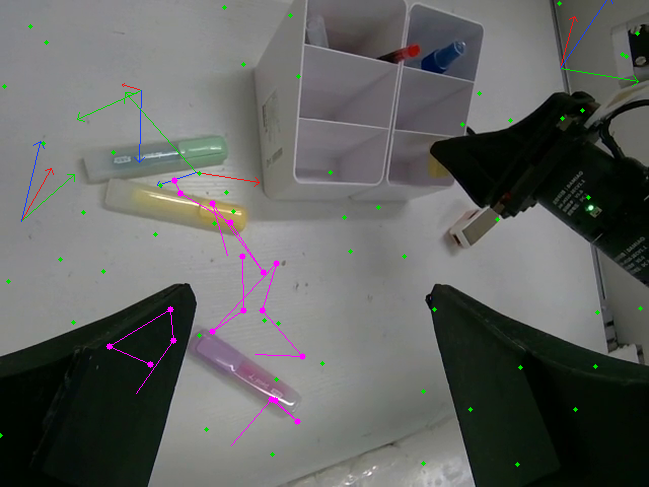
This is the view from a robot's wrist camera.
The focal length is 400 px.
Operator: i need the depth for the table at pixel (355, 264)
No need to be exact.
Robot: 435 mm
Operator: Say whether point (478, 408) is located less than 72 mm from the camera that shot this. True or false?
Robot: false
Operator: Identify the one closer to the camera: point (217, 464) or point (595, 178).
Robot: point (595, 178)
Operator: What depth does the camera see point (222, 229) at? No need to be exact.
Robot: 366 mm
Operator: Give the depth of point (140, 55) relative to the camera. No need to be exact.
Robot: 351 mm
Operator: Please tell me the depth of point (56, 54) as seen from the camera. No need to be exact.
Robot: 319 mm
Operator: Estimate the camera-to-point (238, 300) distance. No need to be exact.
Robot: 368 mm
